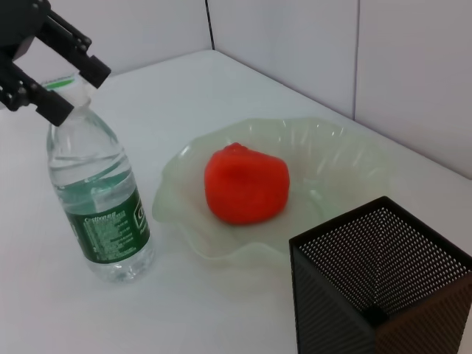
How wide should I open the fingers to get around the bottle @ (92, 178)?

58 mm

